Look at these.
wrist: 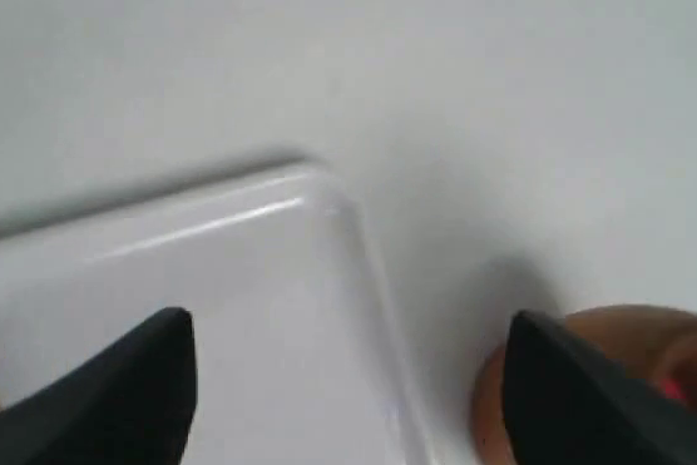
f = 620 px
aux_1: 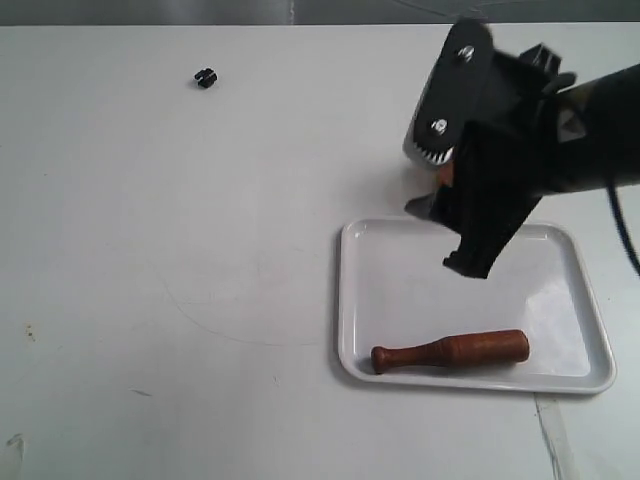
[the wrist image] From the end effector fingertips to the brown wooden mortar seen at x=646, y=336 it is 6.5 inches.
